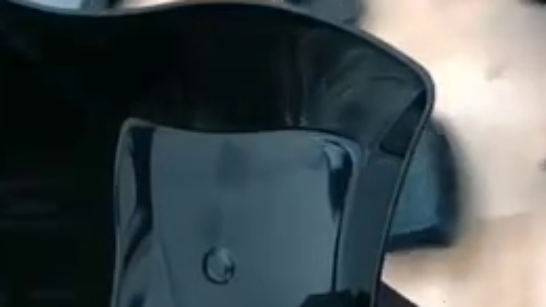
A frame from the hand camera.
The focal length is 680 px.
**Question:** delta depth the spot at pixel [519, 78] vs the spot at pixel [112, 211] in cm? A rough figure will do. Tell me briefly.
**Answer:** My estimate is 24 centimetres.

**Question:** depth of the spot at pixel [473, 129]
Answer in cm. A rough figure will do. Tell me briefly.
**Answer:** Approximately 39 centimetres.

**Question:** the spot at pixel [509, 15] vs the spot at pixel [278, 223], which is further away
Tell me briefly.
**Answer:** The spot at pixel [509, 15] is more distant.

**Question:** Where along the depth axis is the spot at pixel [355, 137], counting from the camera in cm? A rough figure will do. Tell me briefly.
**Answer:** That's 13 centimetres.

